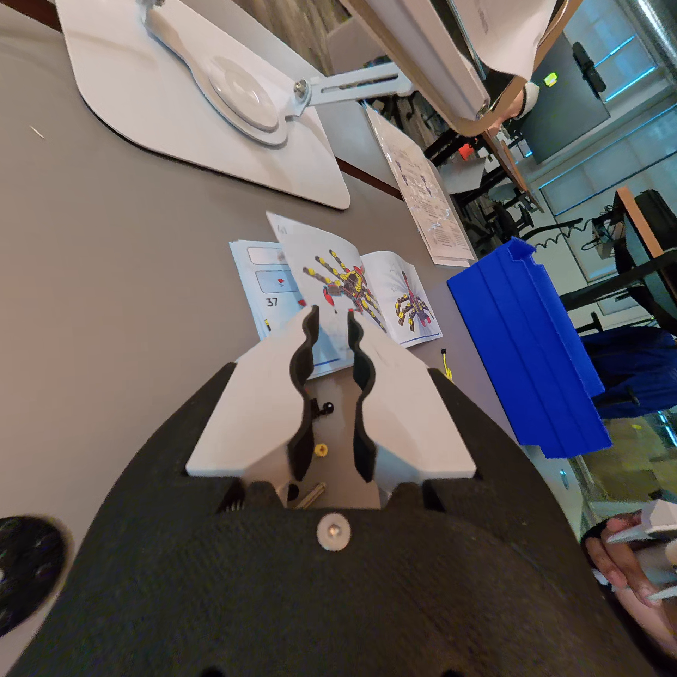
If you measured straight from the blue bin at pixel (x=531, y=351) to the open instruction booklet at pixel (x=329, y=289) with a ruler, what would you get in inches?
12.3 in
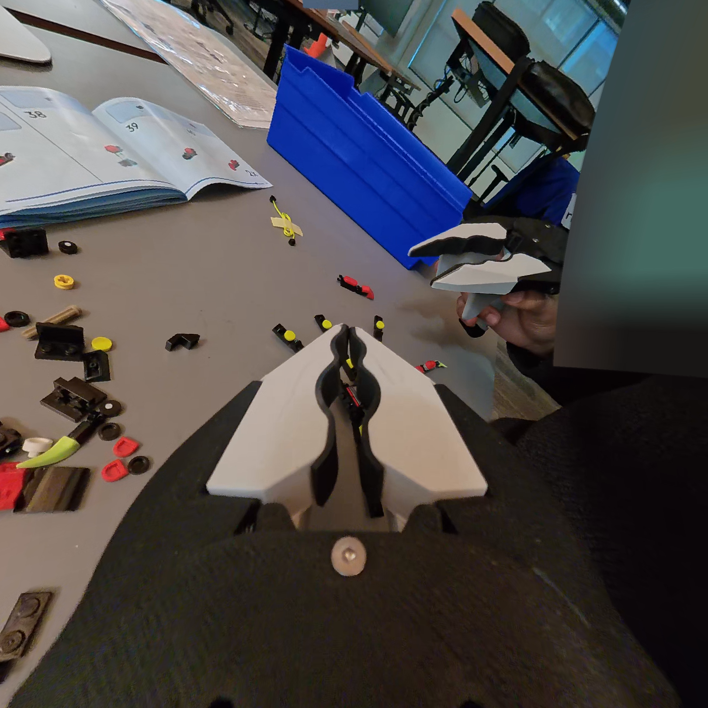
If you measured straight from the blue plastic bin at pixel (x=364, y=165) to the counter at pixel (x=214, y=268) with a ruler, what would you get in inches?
10.0 in
